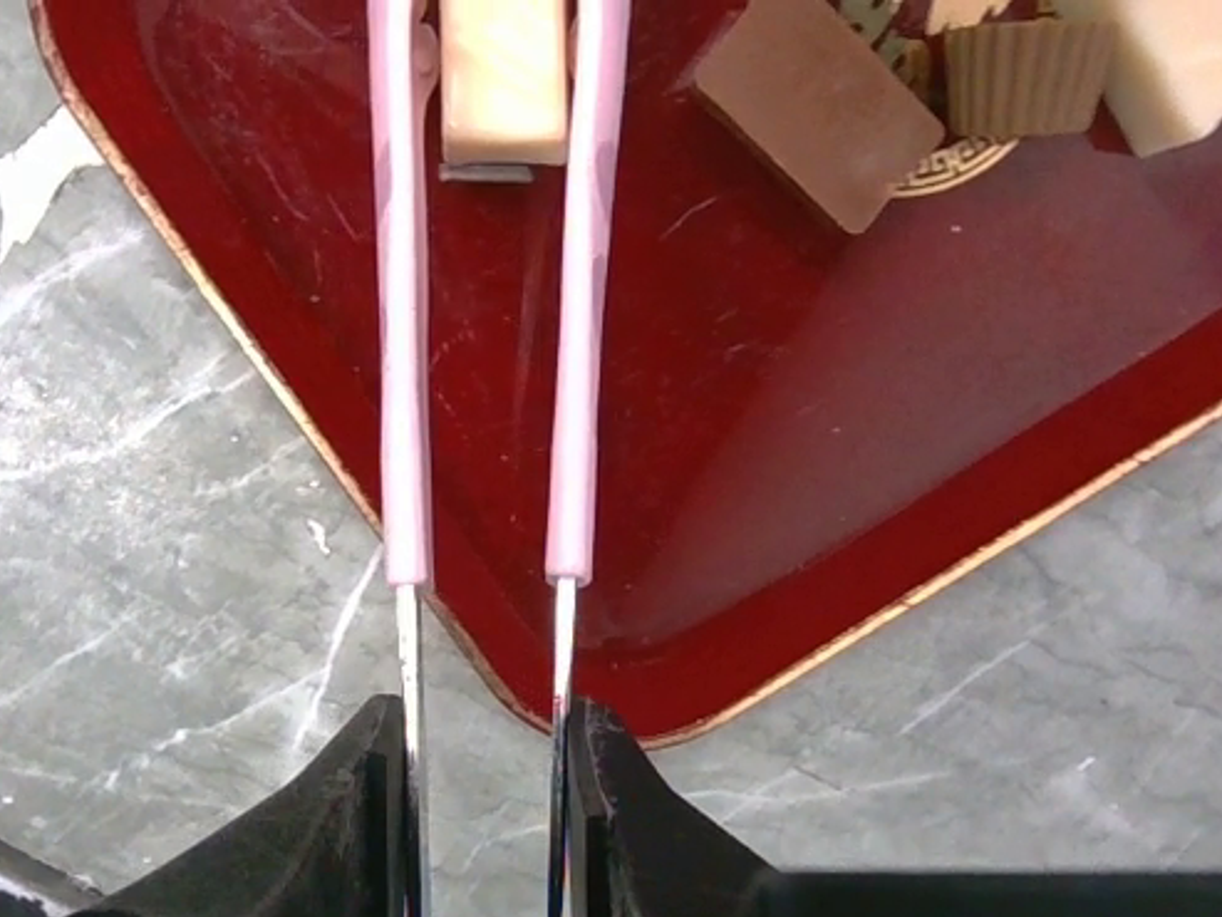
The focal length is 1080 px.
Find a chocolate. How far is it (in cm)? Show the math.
Location: (1024, 63)
Edges: (947, 84), (1105, 73)
Apparent size = √((1105 - 947)² + (84 - 73)²) = 158 px
Real size ≈ 2.4 cm
Distance = focal length × real size / apparent size = 1080 × 2.4 / 158 = 16.4 cm
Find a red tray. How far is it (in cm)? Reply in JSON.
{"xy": [886, 390], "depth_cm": 19.7}
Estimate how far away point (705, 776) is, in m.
0.22
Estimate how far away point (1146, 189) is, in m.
0.19
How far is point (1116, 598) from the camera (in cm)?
21.5
